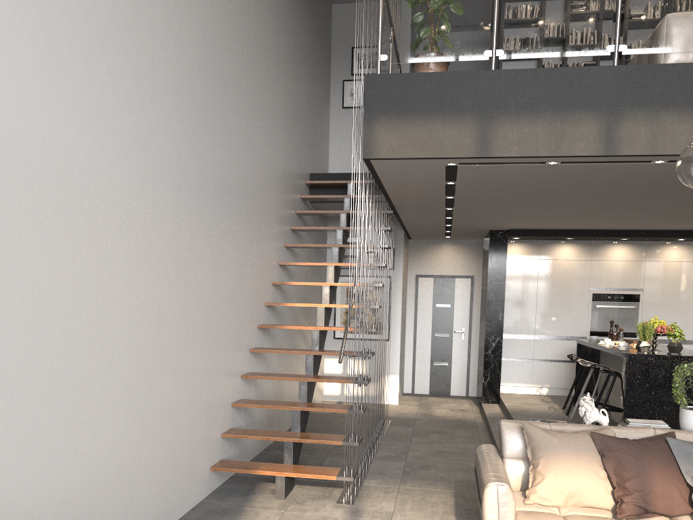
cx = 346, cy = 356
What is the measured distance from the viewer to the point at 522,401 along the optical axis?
27.1 ft

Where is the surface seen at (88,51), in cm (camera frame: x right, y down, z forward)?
(-130, -154, 300)

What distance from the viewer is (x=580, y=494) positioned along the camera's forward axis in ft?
11.7

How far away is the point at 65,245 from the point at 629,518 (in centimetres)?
339

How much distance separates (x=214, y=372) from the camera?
481 centimetres

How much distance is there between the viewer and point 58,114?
2783mm

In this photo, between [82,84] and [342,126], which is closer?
[82,84]

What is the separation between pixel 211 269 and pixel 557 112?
279 cm

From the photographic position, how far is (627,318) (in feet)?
28.3

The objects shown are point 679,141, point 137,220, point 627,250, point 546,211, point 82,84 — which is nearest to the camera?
point 82,84

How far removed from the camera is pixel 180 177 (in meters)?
4.07

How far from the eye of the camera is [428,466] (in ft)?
19.0

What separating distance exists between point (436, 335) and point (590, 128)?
6.16 metres

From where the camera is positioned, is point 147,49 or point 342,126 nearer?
point 147,49

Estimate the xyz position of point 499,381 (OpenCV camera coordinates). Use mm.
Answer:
(2249, 367, 8690)

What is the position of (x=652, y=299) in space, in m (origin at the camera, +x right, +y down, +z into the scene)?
(4.42, -0.82, 8.56)

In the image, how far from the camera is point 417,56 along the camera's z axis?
14.2 ft

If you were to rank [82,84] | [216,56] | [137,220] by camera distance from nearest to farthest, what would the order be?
[82,84] → [137,220] → [216,56]

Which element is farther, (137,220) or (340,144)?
(340,144)

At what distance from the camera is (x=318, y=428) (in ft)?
24.2

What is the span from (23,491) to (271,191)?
425 cm

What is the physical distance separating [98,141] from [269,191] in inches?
122

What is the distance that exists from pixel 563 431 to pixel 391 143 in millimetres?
2372
